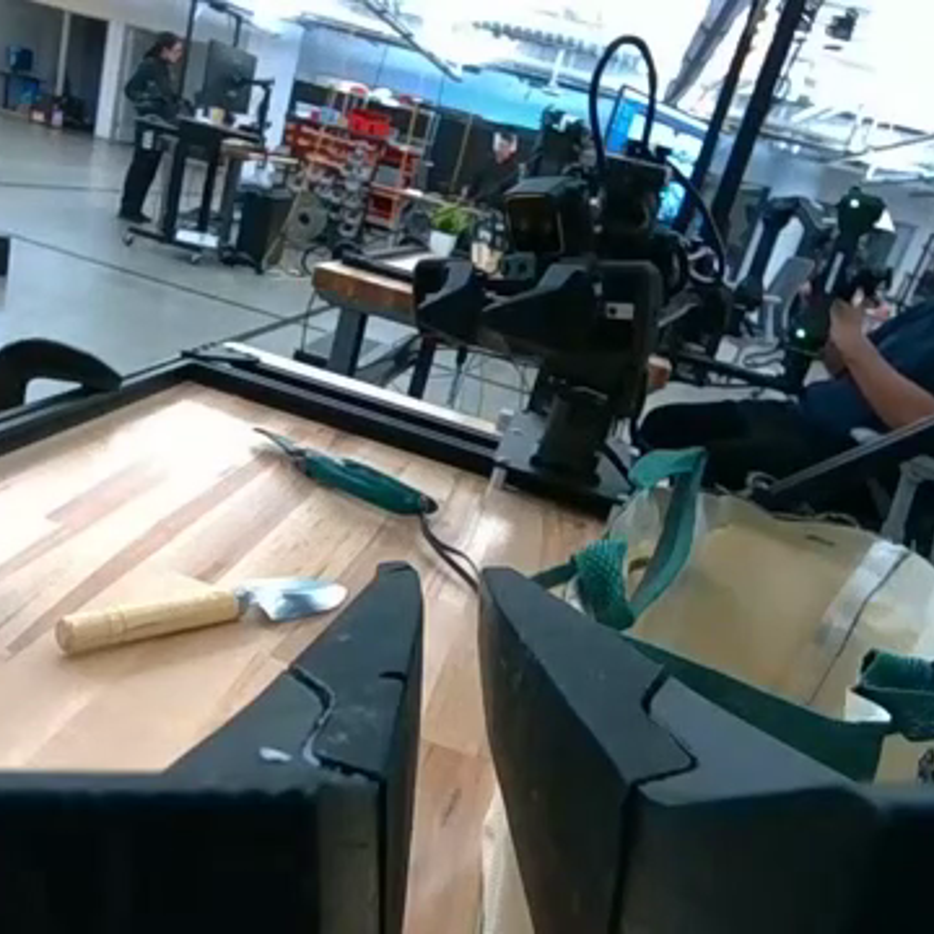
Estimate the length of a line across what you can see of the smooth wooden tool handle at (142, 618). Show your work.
Real size ≈ 9.1 cm
Edges: (58, 637), (236, 598)
Size in pixels = √((236 - 58)² + (637 - 598)²) = 182 px
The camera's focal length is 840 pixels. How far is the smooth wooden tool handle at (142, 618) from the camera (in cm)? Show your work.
Depth = focal length × real size / size in pixels = 840 × 9.1 / 182 = 42.0 cm
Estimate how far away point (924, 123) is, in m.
3.670
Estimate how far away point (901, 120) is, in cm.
370.1
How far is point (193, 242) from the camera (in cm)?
512.7
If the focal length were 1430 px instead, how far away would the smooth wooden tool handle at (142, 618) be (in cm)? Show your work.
Depth = focal length × real size / size in pixels = 1430 × 9.1 / 182 = 71.5 cm
